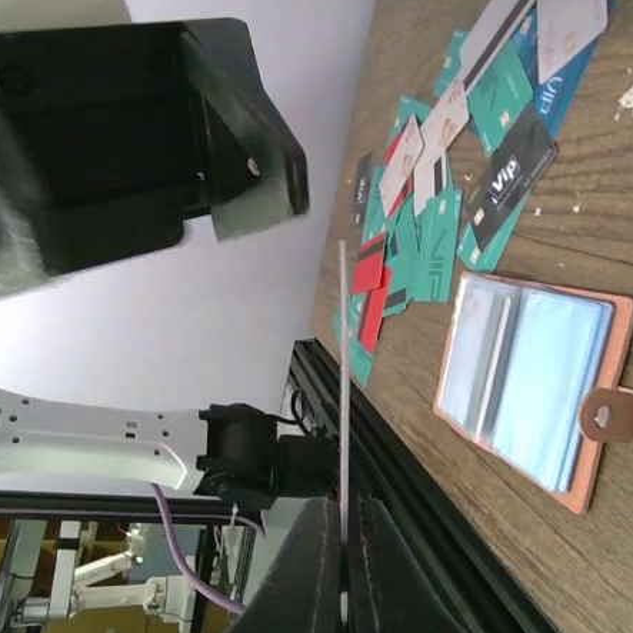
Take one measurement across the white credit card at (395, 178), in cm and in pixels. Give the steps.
Actual span ≈ 8.5 cm
Edge pixels: (383, 207), (418, 127)
Span in the image = √((418 − 383)² + (207 − 127)²) = 87 px
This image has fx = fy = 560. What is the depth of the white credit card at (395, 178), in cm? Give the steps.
Distance = focal length × actual span / span in the image = 560 × 8.5 / 87 = 54.7 cm
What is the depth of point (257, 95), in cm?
13.5
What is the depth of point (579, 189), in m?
0.30
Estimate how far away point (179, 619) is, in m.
1.40
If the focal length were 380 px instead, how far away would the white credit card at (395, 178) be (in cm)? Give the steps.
Distance = focal length × actual span / span in the image = 380 × 8.5 / 87 = 37.1 cm
